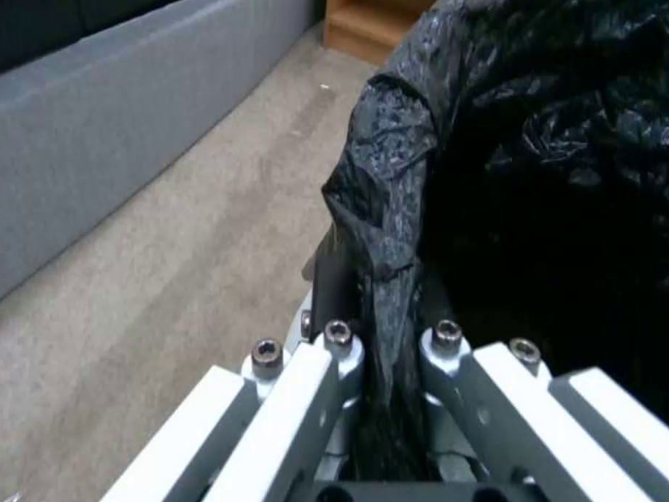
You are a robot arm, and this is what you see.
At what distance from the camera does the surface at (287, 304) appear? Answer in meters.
0.515
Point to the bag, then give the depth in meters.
(385, 205), 0.107 m
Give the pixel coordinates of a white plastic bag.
White plastic bag not found
